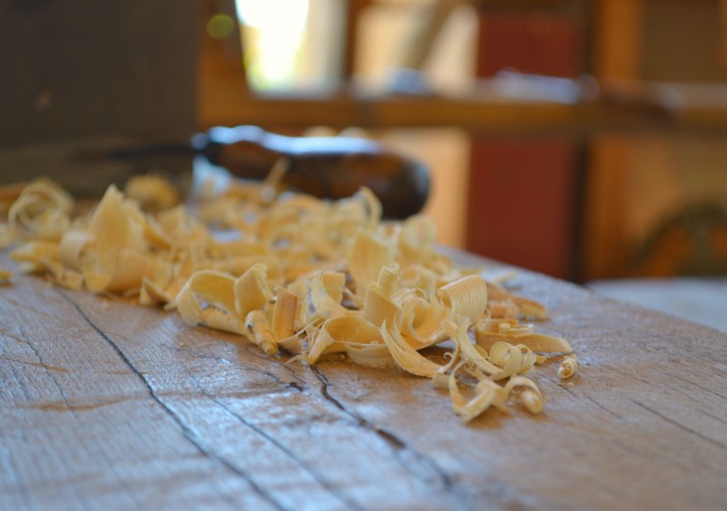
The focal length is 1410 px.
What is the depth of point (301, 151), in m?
0.728
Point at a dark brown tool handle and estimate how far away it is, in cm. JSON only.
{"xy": [322, 165], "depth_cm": 71.3}
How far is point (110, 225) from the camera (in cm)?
57.2
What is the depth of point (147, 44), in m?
0.743
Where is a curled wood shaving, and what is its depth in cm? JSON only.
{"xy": [40, 211], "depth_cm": 66.9}
